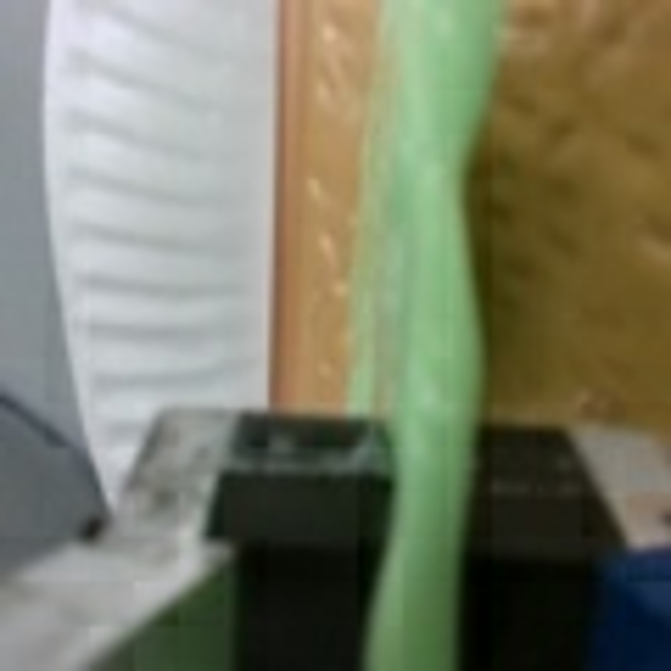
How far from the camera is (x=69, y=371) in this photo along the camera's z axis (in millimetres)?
194

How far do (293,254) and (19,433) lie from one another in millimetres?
132

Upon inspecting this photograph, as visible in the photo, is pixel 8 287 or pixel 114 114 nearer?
pixel 114 114

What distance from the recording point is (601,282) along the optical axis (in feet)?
0.287

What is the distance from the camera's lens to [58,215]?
14.1cm

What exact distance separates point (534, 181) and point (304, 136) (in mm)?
31

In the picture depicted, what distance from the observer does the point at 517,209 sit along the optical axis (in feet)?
0.293

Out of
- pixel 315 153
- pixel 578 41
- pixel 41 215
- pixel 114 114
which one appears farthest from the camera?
pixel 41 215

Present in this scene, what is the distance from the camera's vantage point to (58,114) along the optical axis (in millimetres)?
134

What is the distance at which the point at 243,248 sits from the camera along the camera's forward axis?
13.6 cm

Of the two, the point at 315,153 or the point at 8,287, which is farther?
the point at 8,287

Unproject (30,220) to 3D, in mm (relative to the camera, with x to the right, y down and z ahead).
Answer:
(-73, -31, 189)

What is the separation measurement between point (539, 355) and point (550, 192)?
0.69 inches

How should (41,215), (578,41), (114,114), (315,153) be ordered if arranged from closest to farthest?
(578,41)
(315,153)
(114,114)
(41,215)

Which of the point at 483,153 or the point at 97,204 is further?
the point at 97,204

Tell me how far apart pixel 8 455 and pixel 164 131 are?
126 mm

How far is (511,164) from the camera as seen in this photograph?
0.088m

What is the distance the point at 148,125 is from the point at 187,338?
0.114ft

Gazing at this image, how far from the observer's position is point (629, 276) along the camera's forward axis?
0.086 meters

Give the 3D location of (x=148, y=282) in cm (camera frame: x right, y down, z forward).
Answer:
(-3.6, -1.3, 14.1)

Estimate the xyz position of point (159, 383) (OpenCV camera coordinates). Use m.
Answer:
(-0.035, 0.004, 0.147)

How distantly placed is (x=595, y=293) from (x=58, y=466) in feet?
0.514

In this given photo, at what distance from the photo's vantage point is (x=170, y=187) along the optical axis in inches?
5.22
